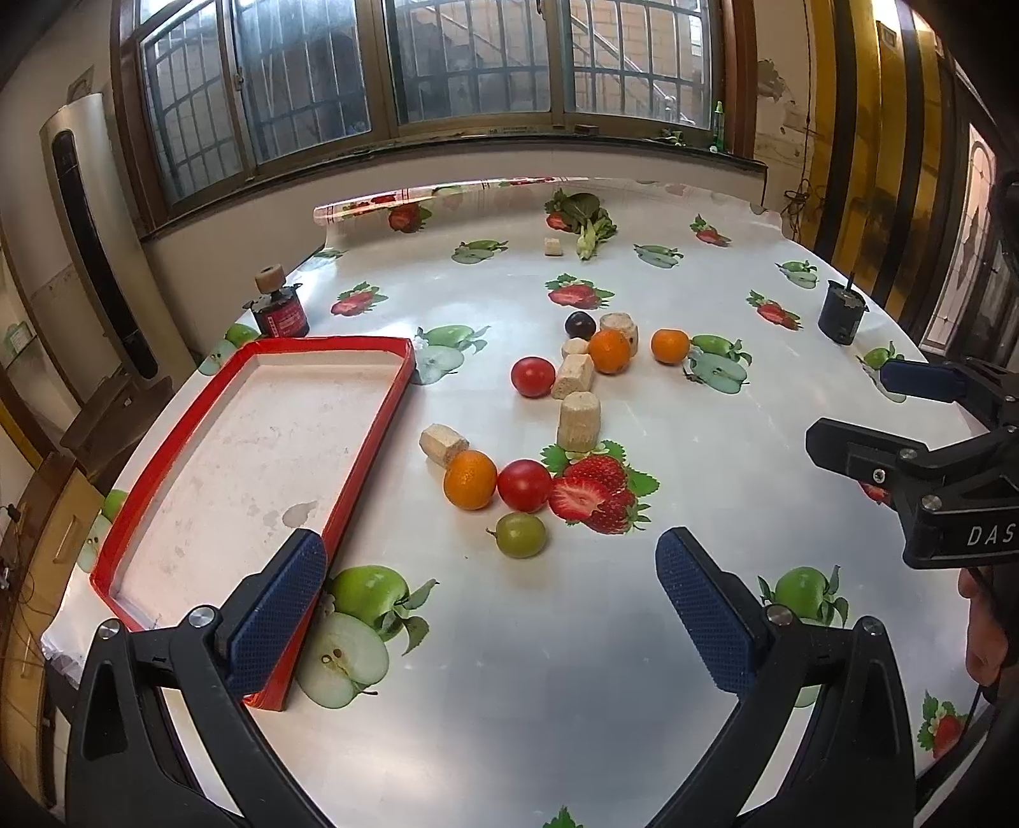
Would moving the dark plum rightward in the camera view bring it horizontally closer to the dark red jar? no
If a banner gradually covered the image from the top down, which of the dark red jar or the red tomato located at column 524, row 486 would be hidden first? the dark red jar
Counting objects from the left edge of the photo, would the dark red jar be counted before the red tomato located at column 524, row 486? yes
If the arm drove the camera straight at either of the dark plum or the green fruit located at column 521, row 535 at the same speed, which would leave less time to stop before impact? the green fruit
